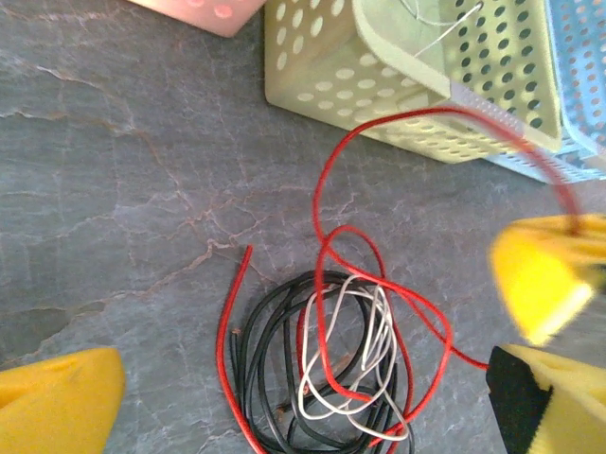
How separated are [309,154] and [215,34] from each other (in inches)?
3.35

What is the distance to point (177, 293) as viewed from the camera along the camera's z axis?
172mm

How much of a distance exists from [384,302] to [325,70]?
0.14 m

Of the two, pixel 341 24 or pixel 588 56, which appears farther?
pixel 588 56

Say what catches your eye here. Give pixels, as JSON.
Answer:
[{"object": "red strand", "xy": [445, 112]}]

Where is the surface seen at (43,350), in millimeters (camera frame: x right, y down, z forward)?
(-97, 46, 140)

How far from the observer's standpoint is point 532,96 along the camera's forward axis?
27.7 centimetres

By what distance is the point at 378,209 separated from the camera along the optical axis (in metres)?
0.26

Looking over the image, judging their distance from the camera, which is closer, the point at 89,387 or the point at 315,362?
the point at 89,387

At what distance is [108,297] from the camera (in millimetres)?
155

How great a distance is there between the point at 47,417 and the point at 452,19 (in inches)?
15.58

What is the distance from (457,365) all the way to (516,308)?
187mm

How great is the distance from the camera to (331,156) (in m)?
0.24

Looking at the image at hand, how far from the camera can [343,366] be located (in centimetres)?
22.3

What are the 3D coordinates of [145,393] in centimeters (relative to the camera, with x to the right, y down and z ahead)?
(-6.5, 7.1, 15.8)

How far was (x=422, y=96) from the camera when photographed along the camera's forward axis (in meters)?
0.19

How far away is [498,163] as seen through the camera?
14.29 inches

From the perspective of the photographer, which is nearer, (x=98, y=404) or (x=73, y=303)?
(x=98, y=404)
